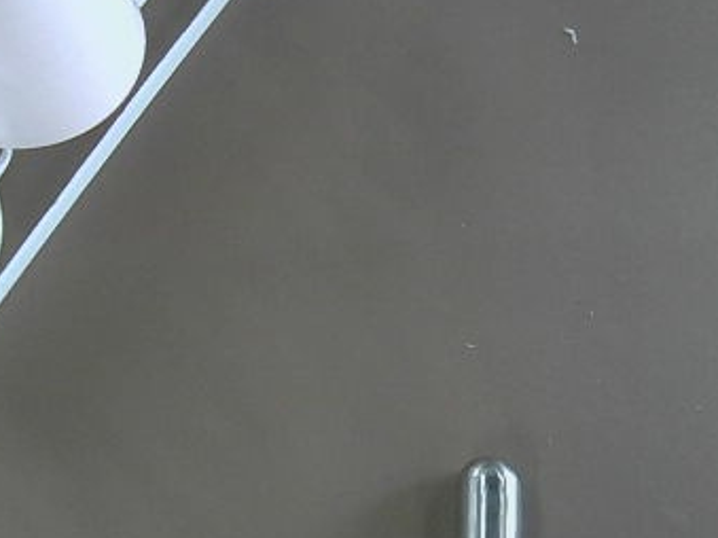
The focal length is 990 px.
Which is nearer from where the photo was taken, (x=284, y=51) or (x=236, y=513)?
(x=236, y=513)

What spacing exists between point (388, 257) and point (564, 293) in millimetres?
73

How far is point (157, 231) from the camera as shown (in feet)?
1.281

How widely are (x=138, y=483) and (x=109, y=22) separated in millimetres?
176

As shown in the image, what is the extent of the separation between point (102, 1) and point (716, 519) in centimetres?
29.7

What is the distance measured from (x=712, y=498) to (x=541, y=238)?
12.4 centimetres

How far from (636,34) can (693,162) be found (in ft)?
0.194

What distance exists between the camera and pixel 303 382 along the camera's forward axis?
385mm

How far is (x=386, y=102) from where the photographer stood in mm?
409

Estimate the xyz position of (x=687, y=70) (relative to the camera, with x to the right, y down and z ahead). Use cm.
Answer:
(13.8, -8.3, 42.3)

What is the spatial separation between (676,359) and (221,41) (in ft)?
0.741

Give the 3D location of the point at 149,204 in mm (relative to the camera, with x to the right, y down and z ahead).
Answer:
(-83, -26, 392)

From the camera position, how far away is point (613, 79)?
1.375 ft

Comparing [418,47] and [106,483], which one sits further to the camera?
[418,47]

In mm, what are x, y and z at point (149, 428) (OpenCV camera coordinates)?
(-81, 62, 376)

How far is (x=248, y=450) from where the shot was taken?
0.378 meters

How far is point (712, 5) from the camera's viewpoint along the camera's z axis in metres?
0.429

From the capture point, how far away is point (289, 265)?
39.3 cm

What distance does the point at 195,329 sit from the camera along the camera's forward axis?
15.14 inches

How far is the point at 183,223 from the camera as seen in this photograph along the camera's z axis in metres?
0.392

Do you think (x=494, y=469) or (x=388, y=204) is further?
(x=388, y=204)
